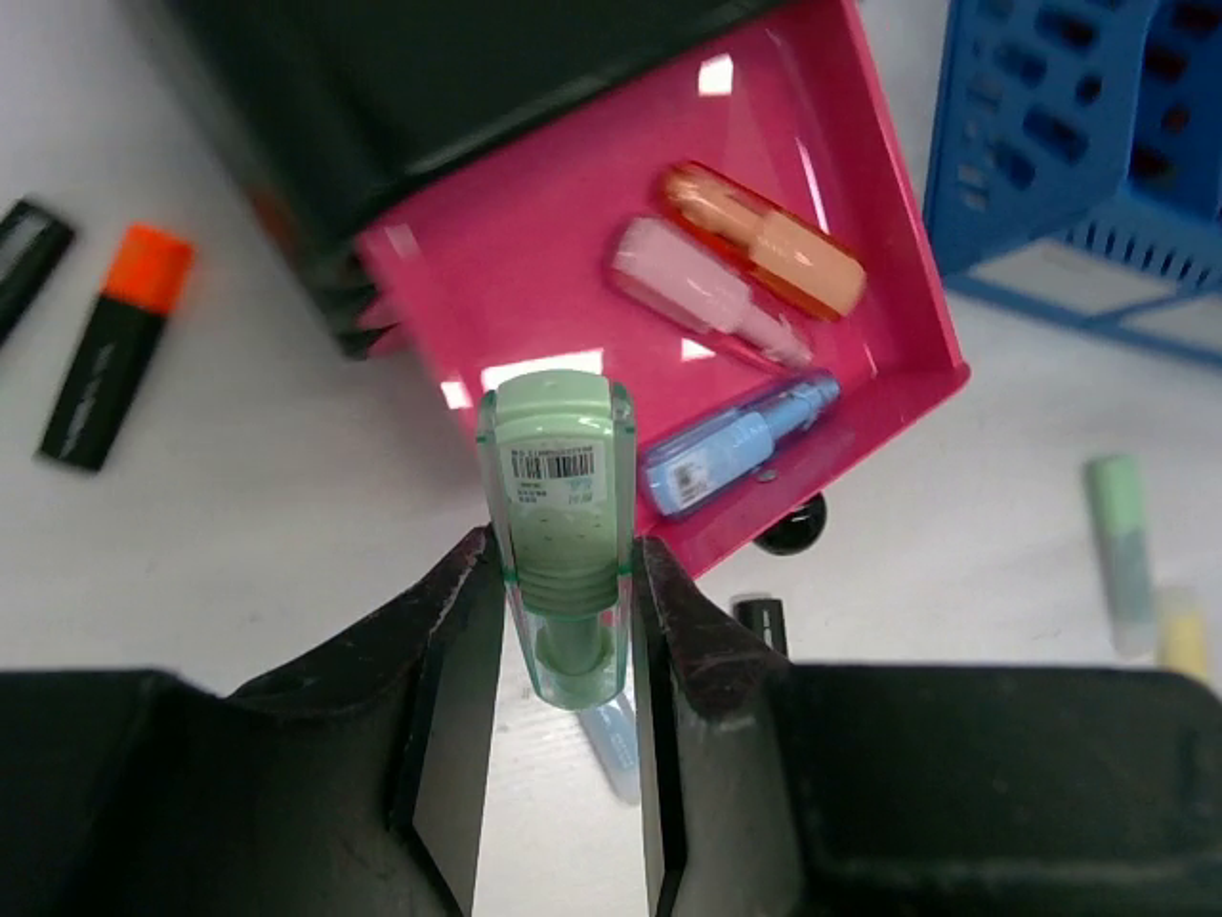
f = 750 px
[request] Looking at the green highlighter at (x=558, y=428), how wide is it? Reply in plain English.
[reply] Best guess: 25 millimetres.
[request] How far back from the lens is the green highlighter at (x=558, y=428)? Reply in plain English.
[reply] Maybe 122 millimetres.
